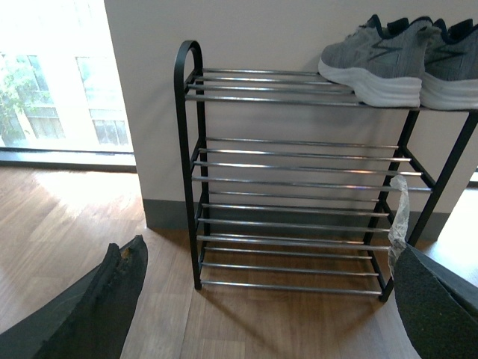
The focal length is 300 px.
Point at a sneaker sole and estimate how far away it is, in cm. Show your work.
Location: (377, 91)
Edge pixels: (365, 102), (371, 73)
Apparent size = √((371 - 365)² + (102 - 73)²) = 30 px
Real size ≈ 3.9 cm
Distance from the camera = focal length · real size / apparent size = 300 · 3.9 / 30 = 39.0 cm
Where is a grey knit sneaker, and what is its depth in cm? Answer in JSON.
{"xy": [377, 61], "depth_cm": 39.1}
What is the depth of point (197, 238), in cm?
71.4
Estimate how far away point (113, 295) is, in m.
0.078
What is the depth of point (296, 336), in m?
0.615
